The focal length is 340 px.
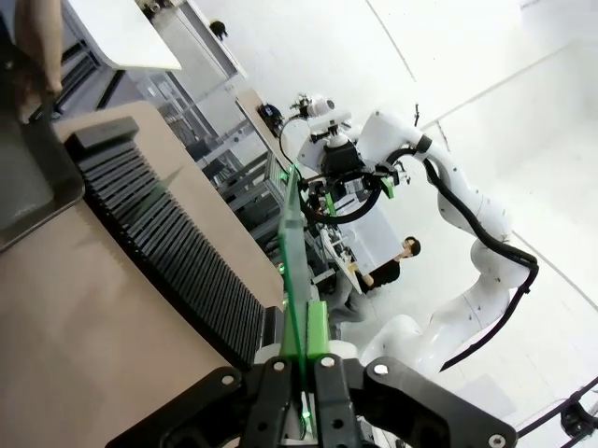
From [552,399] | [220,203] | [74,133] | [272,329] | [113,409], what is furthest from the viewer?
[552,399]

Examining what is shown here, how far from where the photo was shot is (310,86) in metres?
3.65

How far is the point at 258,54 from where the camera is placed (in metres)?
3.44

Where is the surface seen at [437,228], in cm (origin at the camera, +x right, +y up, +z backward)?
(193.3, 1.1, -445.5)

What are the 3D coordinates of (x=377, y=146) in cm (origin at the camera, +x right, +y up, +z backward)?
(16.3, 17.3, -68.1)

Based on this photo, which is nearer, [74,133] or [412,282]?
[74,133]

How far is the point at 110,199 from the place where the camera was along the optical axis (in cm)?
39.9

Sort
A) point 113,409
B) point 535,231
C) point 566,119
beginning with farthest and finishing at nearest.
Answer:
point 566,119 > point 535,231 > point 113,409

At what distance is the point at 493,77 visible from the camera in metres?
3.56

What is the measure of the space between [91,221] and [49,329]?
6.54 inches

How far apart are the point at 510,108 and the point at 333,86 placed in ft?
8.11

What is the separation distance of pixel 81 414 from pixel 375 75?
159.42 inches

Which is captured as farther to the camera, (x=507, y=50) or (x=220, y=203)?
(x=507, y=50)

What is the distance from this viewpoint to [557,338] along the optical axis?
7.068ft

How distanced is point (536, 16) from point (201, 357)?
517.3 centimetres

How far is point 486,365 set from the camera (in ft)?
8.14

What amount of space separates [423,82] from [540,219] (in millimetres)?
2133

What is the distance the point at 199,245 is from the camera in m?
0.56

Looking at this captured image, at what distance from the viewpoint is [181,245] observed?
51.1 cm

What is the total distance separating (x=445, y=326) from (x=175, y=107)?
141.53 inches

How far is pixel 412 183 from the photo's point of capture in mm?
4327

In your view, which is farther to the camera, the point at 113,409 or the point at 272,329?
the point at 272,329

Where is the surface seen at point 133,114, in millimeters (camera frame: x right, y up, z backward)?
(-335, 231, -601)
